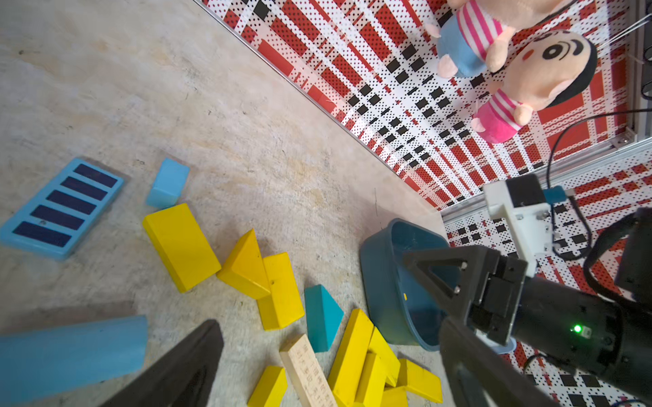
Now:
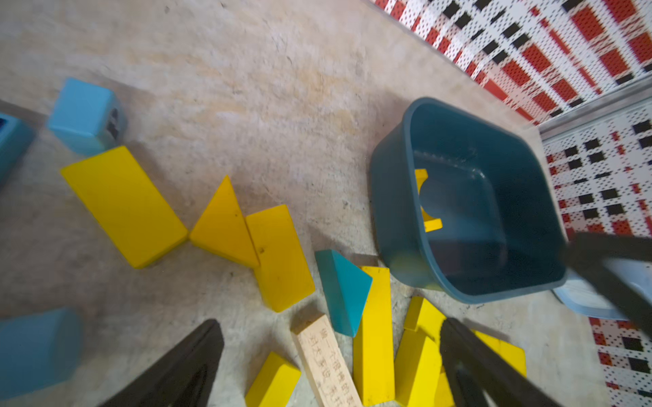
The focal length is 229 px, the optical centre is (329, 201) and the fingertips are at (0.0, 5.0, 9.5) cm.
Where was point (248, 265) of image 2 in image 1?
[255, 296]
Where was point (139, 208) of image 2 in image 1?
[192, 247]
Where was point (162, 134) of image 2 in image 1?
[201, 196]
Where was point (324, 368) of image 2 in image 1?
[307, 374]
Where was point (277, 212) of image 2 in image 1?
[282, 257]
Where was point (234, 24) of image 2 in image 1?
[250, 125]
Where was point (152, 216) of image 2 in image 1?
[200, 253]
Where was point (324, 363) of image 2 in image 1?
[307, 371]
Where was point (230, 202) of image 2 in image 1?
[255, 247]
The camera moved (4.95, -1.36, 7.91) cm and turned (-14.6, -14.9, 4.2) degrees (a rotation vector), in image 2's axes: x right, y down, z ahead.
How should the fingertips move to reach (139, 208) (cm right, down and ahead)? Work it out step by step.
In image 1: (192, 247)
Lens distortion: small
With the camera's turn undone = (192, 247) rotated by (14.6, 14.9, -4.2) degrees = (267, 193)
Disparity in x = 267 − 139 = 128 px
Pixels from centre = 267 − 329 = -62 px
Depth = (focal length × move right − pixels from centre × move ahead) ÷ disparity = (229 × 4.95 − (-62) × 7.91) ÷ 128 = (1133.55 − (-490.42)) ÷ 128 = 1623.97 ÷ 128 = 12.7 cm
Right of the camera = (x − centre x) × depth ÷ focal length = (139 − 329) × 12.7 ÷ 229 = -10.5 cm
Down from the camera = (y − centre y) × depth ÷ focal length = (208 − 201) × 12.7 ÷ 229 = 0.4 cm
From the fingertips = (right, down, depth) − fingertips = (-10.5, 0.4, 12.7) − (0.0, 5.0, 9.5) = (-10.5, -4.6, 3.2) cm
Would closing now pinch that exact spot? no
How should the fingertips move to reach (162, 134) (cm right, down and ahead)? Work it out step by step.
In image 1: (201, 196)
Lens distortion: small
With the camera's turn undone = (201, 196) rotated by (14.6, 14.9, -4.2) degrees = (266, 146)
Disparity in x = 266 − 162 = 104 px
Pixels from centre = 266 − 329 = -63 px
Depth = (focal length × move right − pixels from centre × move ahead) ÷ disparity = (229 × 4.95 − (-63) × 7.91) ÷ 104 = (1133.55 − (-498.33)) ÷ 104 = 1631.88 ÷ 104 = 15.7 cm
Right of the camera ≈ -11.5 cm
Down from the camera ≈ -4.3 cm
From the fingertips = (right, down, depth) − fingertips = (-11.5, -4.3, 15.7) − (0.0, 5.0, 9.5) = (-11.5, -9.3, 6.2) cm
Would closing now pinch that exact spot? no
